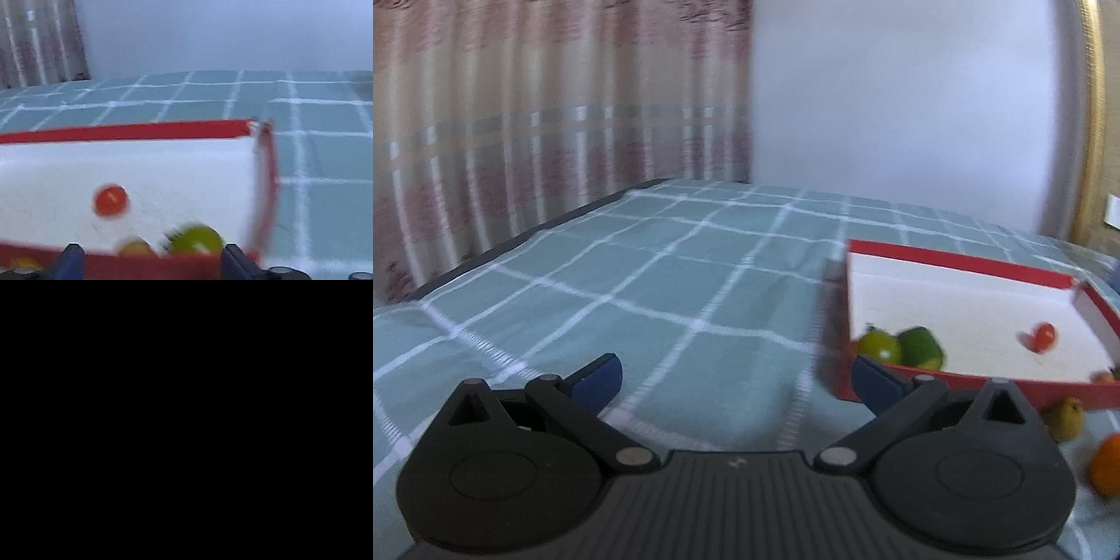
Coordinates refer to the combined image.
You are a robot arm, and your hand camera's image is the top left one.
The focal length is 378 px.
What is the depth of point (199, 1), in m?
1.111
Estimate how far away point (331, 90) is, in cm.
50.7
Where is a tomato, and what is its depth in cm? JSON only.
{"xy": [110, 200], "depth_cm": 29.9}
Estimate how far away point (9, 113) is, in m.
0.615
